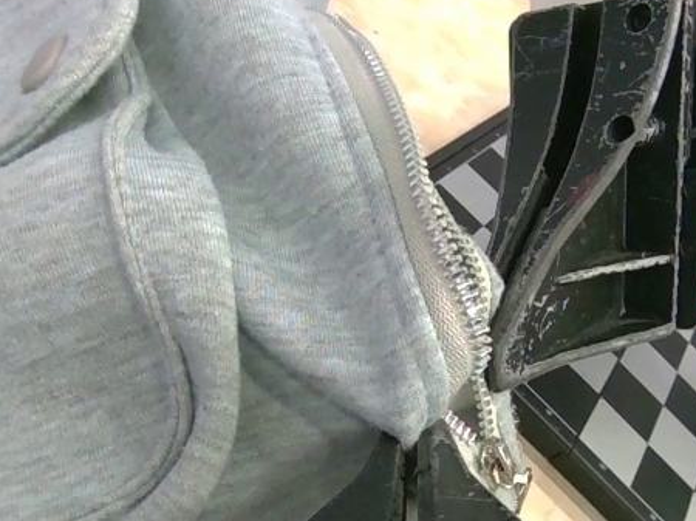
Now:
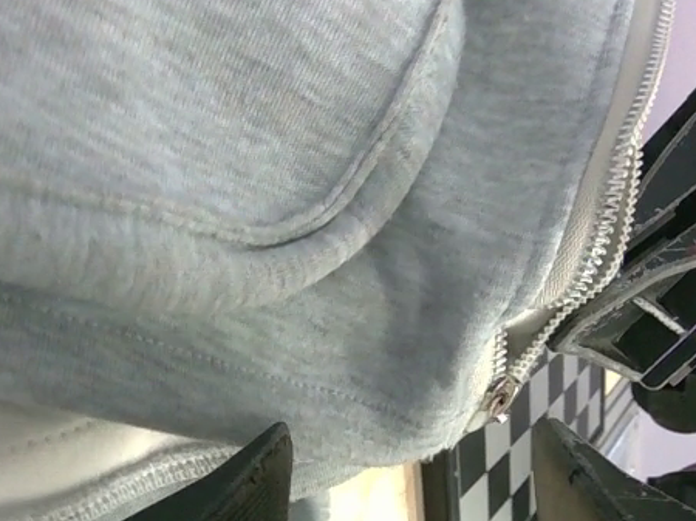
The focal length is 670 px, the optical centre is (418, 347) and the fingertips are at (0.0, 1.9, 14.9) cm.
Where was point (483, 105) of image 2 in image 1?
[283, 242]
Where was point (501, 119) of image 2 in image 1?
[307, 247]
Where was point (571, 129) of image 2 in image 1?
[365, 215]
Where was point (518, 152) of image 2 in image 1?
[340, 269]
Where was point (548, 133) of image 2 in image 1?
[348, 234]
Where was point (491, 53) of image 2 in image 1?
[264, 195]
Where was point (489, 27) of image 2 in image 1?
[250, 176]
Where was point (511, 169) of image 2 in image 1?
[346, 290]
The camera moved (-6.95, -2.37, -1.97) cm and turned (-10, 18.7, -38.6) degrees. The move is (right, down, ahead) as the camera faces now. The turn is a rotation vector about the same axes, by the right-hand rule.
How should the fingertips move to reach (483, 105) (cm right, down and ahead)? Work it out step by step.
Same point in image 1: (283, 242)
Lens distortion: small
Without the rotation = (283, 242) rotated by (10, -18.7, 38.6) degrees = (193, -45)
Parallax in x = 193 - 483 = -290 px
Pixels from centre = 193 - 418 = -225 px
Depth = (focal length * move right - pixels from centre * move ahead) / parallax = (670 * (-6.95) - (-225) * (-1.97)) / (-290) = (-4656.5 - 443.25) / (-290) = -5099.75 / (-290) = 17.6 cm
Right of the camera = (x - centre x) * depth / focal length = (483 - 418) * 17.6 / 670 = 1.7 cm
Down from the camera = (y - centre y) * depth / focal length = (105 - 347) * 17.6 / 670 = -6.4 cm
Offset = (right, down, depth) - fingertips = (1.7, -6.4, 17.6) - (0.0, 1.9, 14.9) = (1.7, -8.3, 2.7) cm
Between the fingers? no
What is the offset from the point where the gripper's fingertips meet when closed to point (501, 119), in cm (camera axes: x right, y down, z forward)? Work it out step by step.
Same point in image 1: (307, 247)
Lens distortion: small
Without the rotation = (307, 247) rotated by (10, -18.7, 38.6) degrees = (213, -18)
Parallax in x = 213 - 501 = -288 px
Pixels from centre = 213 - 418 = -205 px
Depth = (focal length * move right - pixels from centre * move ahead) / parallax = (670 * (-6.95) - (-205) * (-1.97)) / (-288) = (-4656.5 - 403.85) / (-288) = -5060.35 / (-288) = 17.6 cm
Right of the camera = (x - centre x) * depth / focal length = (501 - 418) * 17.6 / 670 = 2.2 cm
Down from the camera = (y - centre y) * depth / focal length = (119 - 347) * 17.6 / 670 = -6.0 cm
Offset = (right, down, depth) - fingertips = (2.2, -6.0, 17.6) - (0.0, 1.9, 14.9) = (2.2, -7.9, 2.7) cm
Between the fingers? no
